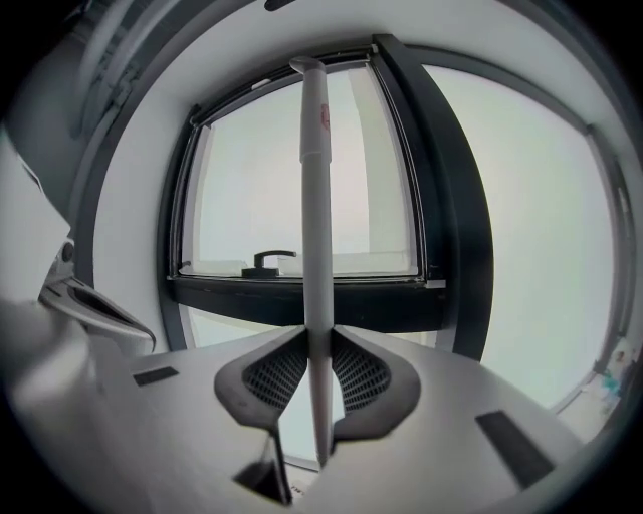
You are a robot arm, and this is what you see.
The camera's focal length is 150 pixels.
Camera-to-point <376, 301> range? I need it in cm. Leave out the unit. -> 26.8
Could you estimate how far point <274, 245> is from the camera? I need it in cm. Leave out the unit. -> 40.9
between point <340, 249> and point <197, 312> which is further from camera -> point <197, 312>
Depth to point <255, 274>, please. I need it in cm. Leave out the unit. -> 37.6
Depth of point <191, 313> from the viewer? I need it in cm. Leave out the unit. -> 48.2
